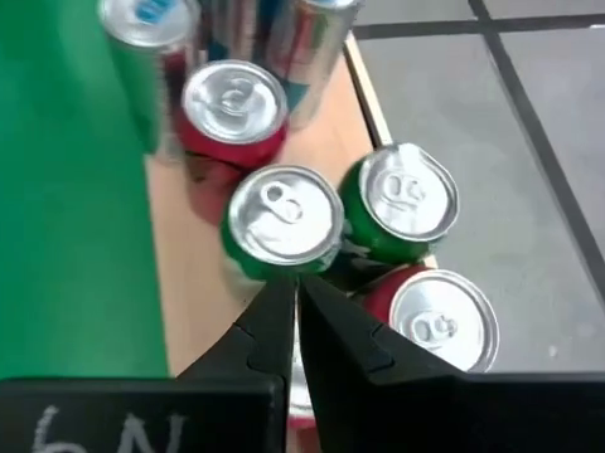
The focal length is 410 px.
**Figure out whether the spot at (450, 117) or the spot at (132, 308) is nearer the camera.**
The spot at (132, 308)

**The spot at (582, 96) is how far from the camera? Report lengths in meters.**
1.65 metres

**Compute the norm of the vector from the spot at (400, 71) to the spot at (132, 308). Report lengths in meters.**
1.44 metres

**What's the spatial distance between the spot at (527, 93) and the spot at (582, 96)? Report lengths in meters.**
0.23 metres

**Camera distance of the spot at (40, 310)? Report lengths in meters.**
0.31 metres

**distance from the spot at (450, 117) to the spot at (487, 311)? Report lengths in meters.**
1.42 metres

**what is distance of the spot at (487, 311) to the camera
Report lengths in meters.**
0.21 metres

